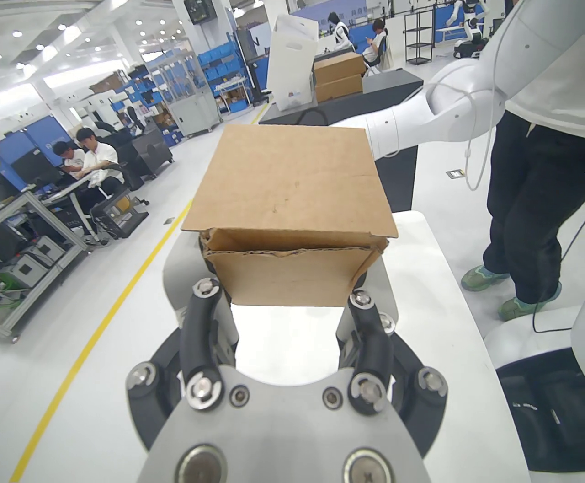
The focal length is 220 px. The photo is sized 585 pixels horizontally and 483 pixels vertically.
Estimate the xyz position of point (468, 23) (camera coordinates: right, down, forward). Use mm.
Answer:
(3805, -4595, 3923)

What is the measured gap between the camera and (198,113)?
545.7 cm

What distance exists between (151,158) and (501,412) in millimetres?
4977

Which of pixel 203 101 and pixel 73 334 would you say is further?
pixel 203 101

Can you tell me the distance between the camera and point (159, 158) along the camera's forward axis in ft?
13.55

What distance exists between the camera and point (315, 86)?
1059 mm

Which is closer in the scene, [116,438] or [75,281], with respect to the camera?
[116,438]

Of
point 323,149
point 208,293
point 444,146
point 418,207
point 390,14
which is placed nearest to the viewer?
point 208,293

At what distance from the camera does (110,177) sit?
276.6cm

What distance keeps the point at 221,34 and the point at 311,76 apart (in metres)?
7.29

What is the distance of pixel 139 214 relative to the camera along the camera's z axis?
2.83m

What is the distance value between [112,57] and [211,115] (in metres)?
3.44

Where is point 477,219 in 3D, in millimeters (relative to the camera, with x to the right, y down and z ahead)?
(1262, -165, 1378)

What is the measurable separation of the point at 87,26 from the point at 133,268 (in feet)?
23.46

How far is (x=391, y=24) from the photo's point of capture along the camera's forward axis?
5.30m

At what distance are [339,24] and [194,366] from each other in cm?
627.5

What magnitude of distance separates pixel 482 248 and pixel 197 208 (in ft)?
5.41

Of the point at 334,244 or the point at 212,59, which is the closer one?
the point at 334,244

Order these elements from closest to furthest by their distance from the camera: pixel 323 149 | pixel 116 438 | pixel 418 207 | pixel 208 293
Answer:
pixel 208 293 < pixel 323 149 < pixel 116 438 < pixel 418 207

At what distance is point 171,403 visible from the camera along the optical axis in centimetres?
7.0

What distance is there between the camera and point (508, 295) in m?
1.00

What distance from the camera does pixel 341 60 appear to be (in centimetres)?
93.3

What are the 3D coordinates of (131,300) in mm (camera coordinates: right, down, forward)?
(-1283, 464, 1773)
